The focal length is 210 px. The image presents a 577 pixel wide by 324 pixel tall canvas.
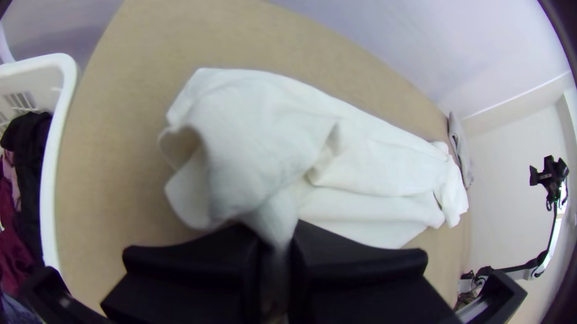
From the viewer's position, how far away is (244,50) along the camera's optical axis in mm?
192

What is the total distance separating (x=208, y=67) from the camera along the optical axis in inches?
6.59

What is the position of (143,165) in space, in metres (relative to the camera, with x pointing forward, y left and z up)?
(0.126, 0.092, 0.000)

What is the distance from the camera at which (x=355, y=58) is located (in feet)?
0.990

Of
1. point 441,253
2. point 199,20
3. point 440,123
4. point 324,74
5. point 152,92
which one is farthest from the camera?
point 440,123

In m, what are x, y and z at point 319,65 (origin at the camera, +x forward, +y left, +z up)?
(0.244, -0.059, 0.131)

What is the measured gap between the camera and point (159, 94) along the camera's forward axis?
14.1cm

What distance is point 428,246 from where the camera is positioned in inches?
11.67

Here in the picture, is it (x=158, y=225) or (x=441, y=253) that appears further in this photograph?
(x=441, y=253)

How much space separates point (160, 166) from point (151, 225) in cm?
4.2

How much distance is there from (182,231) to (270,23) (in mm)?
256

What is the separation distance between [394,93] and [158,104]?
403 mm

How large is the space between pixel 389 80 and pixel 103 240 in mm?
491

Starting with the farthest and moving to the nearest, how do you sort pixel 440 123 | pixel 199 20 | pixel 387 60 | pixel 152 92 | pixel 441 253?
1. pixel 440 123
2. pixel 387 60
3. pixel 441 253
4. pixel 199 20
5. pixel 152 92

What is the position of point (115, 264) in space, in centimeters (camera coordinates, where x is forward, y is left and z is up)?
(9.8, 10.8, -6.8)

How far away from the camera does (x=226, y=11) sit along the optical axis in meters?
0.195

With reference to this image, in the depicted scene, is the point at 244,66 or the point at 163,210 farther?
the point at 244,66

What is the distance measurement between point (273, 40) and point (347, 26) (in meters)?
0.268

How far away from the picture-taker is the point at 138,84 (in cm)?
13.4

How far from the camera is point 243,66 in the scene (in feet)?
0.611

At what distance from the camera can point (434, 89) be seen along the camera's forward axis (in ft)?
1.909

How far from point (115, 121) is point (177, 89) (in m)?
0.057

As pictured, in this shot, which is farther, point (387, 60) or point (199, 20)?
point (387, 60)
